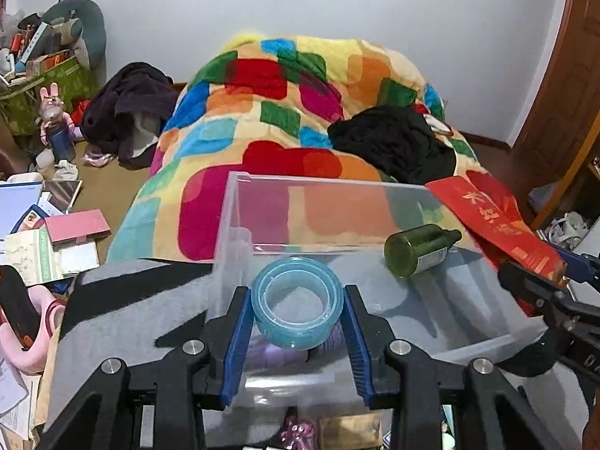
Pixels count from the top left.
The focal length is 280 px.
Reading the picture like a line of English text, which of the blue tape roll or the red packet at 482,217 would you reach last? the red packet
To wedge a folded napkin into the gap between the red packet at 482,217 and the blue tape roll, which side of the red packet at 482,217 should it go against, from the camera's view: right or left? left
